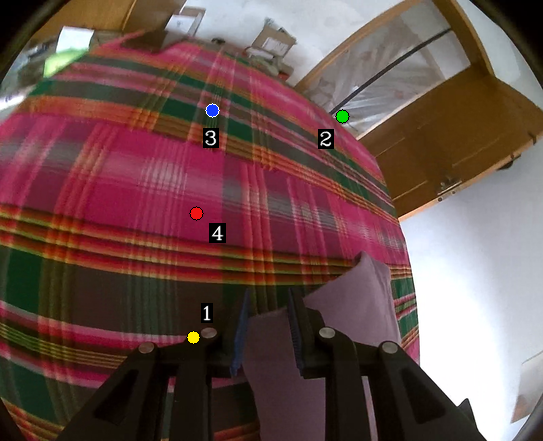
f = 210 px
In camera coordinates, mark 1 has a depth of 7.5 centimeters.
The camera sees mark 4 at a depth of 15.4 centimeters.
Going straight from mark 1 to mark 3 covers 24.0 centimeters.
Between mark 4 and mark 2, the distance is 185.7 centimeters.
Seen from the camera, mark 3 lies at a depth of 21.1 centimeters.
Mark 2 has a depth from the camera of 152.6 centimeters.
